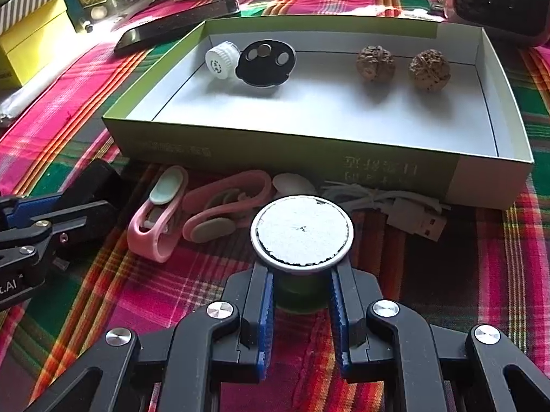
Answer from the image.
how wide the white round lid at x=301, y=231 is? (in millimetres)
34
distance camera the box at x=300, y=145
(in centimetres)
15
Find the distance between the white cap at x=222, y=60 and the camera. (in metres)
0.24
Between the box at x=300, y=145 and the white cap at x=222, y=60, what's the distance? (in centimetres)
13
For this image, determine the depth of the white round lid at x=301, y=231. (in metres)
0.11
